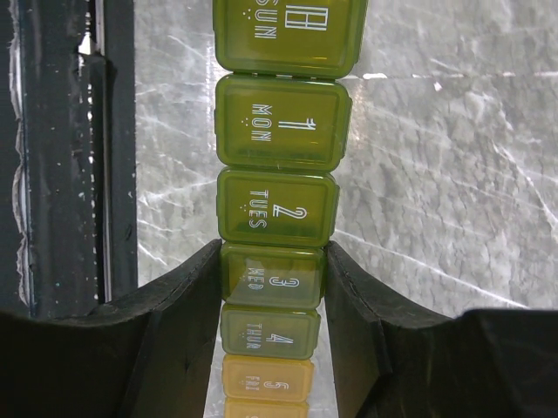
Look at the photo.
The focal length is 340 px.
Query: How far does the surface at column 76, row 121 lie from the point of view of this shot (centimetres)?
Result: Approx. 29.7 cm
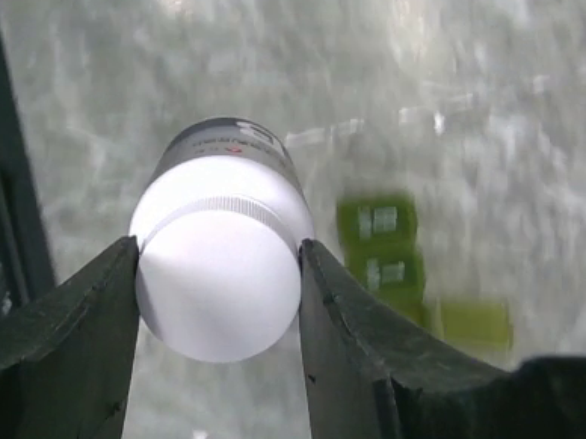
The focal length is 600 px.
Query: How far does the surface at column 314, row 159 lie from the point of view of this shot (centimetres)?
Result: Approx. 35.0 cm
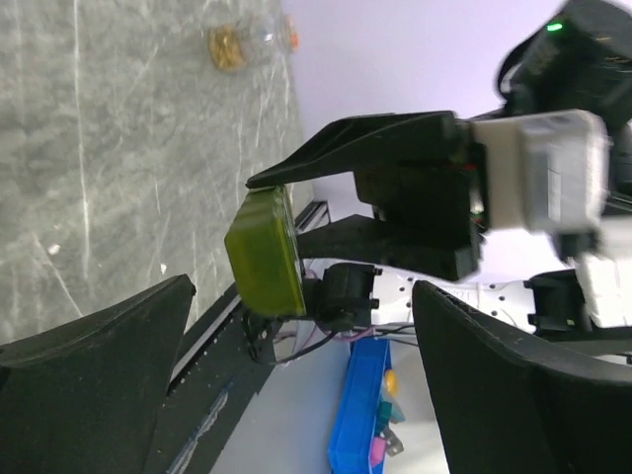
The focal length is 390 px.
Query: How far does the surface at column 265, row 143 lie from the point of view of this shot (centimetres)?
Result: Approx. 56.0 cm
